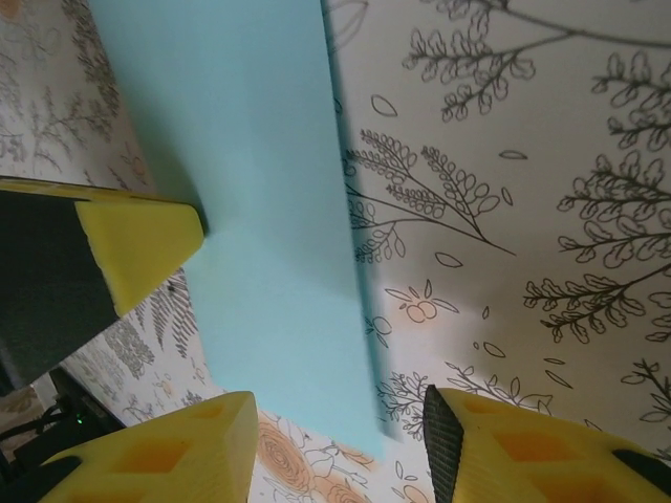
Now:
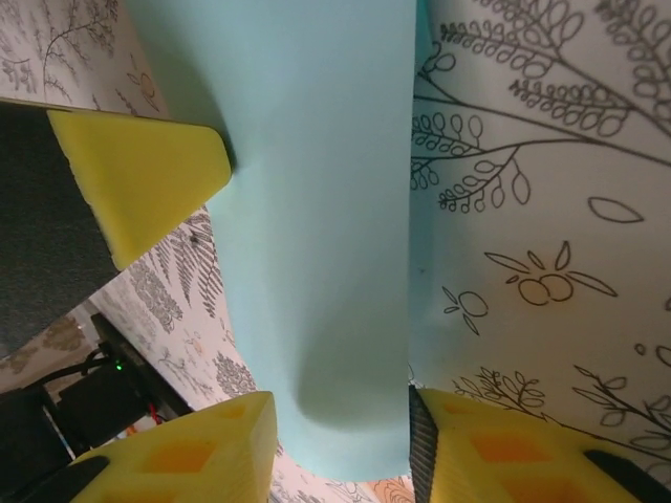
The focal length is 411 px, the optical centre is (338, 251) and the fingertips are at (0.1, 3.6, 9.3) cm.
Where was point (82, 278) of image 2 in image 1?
[90, 323]
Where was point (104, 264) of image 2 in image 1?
[107, 312]
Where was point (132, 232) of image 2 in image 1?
[132, 287]
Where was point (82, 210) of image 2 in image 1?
[94, 272]
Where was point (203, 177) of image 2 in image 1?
[186, 242]
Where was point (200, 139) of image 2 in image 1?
[183, 214]
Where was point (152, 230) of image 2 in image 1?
[146, 284]
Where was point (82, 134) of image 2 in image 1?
[100, 218]
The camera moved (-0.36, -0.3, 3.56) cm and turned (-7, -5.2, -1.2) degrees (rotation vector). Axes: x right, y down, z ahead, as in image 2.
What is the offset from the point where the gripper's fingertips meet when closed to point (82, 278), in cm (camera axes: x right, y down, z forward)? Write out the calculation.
Match in image 1: (90, 323)
Lens distortion: small
Corrected for the turn = (90, 323) rotated by (7, 5.2, 1.2) degrees = (140, 265)
Parallax in x = 140 - 82 = 58 px
Pixels from centre = 140 - 338 = -198 px
Depth = (focal length * move right - pixels from centre * move ahead) / parallax = (411 * (-0.36) - (-198) * 3.56) / 58 = (-147.96 - (-704.88)) / 58 = 556.92 / 58 = 9.6 cm
Right of the camera = (x - centre x) * depth / focal length = (82 - 338) * 9.6 / 411 = -6.0 cm
Down from the camera = (y - centre y) * depth / focal length = (278 - 251) * 9.6 / 411 = 0.6 cm
Offset = (right, down, depth) - fingertips = (-6.0, 0.6, 9.6) - (0.1, 3.6, 9.3) = (-6.1, -3.0, 0.3) cm
Between the fingers? no
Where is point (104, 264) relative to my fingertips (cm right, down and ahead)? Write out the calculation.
Match in image 1: (107, 312)
Lens distortion: small
Corrected for the turn = (107, 312) rotated by (7, 5.2, 1.2) degrees = (155, 256)
Parallax in x = 155 - 104 = 51 px
Pixels from centre = 155 - 338 = -183 px
Depth = (focal length * move right - pixels from centre * move ahead) / parallax = (411 * (-0.36) - (-183) * 3.56) / 51 = (-147.96 - (-651.48)) / 51 = 503.52 / 51 = 9.9 cm
Right of the camera = (x - centre x) * depth / focal length = (104 - 338) * 9.9 / 411 = -5.6 cm
Down from the camera = (y - centre y) * depth / focal length = (264 - 251) * 9.9 / 411 = 0.3 cm
Offset = (right, down, depth) - fingertips = (-5.6, 0.3, 9.9) - (0.1, 3.6, 9.3) = (-5.7, -3.3, 0.6) cm
Between the fingers? no
